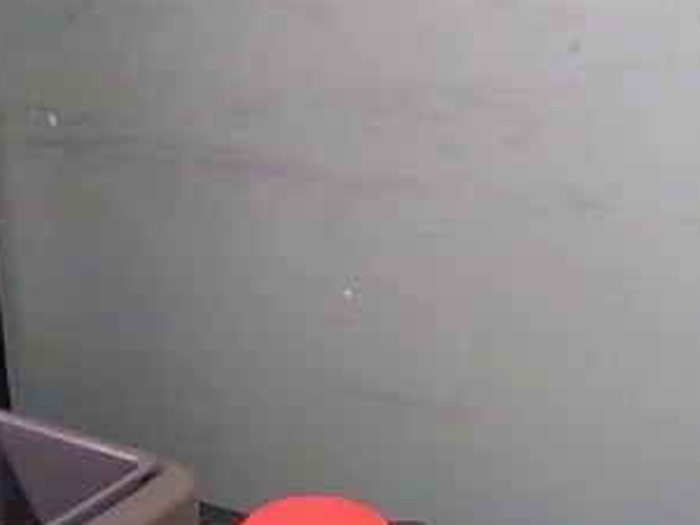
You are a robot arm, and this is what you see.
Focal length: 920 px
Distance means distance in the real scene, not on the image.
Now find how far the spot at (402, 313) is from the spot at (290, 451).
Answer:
I get 18.6 centimeters.
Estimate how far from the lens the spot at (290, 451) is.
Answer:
Its depth is about 87.1 centimeters.
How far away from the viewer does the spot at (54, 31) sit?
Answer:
Estimated at 86.6 centimeters.
